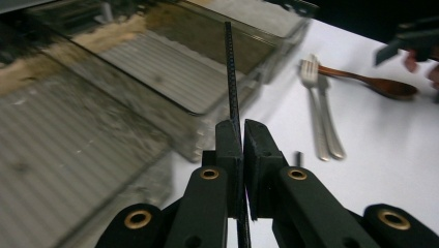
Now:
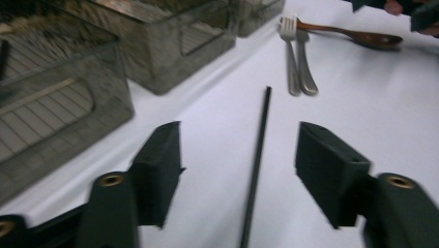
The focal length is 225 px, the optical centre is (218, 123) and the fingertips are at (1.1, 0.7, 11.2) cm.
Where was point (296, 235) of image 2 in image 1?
out of view
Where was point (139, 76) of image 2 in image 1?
[178, 148]
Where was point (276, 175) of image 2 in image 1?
out of view
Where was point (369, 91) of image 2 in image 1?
[389, 151]
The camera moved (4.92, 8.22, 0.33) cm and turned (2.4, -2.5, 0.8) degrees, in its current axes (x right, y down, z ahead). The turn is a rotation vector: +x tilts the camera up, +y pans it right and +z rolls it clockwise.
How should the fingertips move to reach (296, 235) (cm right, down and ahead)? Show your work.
Same point in image 1: out of view, so can't triangulate
Depth by eye ~ 15.0 cm
Right of the camera = (x - centre x) * depth / focal length = (296 - 218) * 15.0 / 225 = 5.2 cm
Down from the camera = (y - centre y) * depth / focal length = (235 - 123) * 15.0 / 225 = 7.5 cm
Offset = (right, down, depth) - fingertips = (5.2, 7.5, 15.0) - (1.1, 0.7, 11.2) = (4.1, 6.8, 3.8) cm
Between the fingers? no
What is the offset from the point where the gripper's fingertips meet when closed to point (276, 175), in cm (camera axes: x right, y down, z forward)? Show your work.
Same point in image 1: out of view, so can't triangulate
Depth by eye ~ 18.1 cm
Right of the camera = (x - centre x) * depth / focal length = (276 - 218) * 18.1 / 225 = 4.7 cm
Down from the camera = (y - centre y) * depth / focal length = (175 - 123) * 18.1 / 225 = 4.2 cm
Offset = (right, down, depth) - fingertips = (4.7, 4.2, 18.1) - (1.1, 0.7, 11.2) = (3.6, 3.5, 6.9) cm
Between the fingers? no
